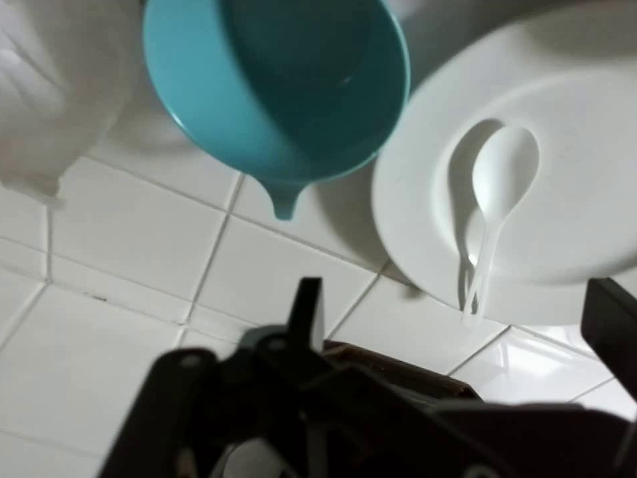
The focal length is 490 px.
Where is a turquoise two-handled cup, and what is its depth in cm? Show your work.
Position in the image: (204, 85)
Edges: (166, 110), (401, 110)
Apparent size = 401 − 166 = 235 px
Actual size ≈ 9.1 cm
Depth = focal length × actual size / apparent size = 490 × 9.1 / 235 = 19.0 cm
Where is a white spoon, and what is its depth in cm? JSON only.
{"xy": [501, 172], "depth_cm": 25.6}
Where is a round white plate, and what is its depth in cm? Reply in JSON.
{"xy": [622, 178], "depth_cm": 25.5}
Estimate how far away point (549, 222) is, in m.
0.280
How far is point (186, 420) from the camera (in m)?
0.090
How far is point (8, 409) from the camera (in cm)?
32.0
